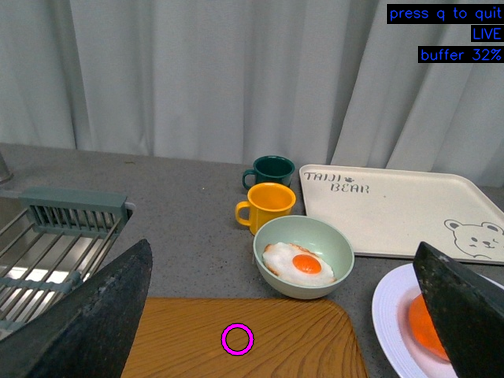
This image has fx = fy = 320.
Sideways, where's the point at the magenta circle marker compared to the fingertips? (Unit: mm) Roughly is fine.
Around 26 mm left.
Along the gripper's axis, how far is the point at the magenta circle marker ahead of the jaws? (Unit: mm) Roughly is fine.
About 147 mm along the axis.
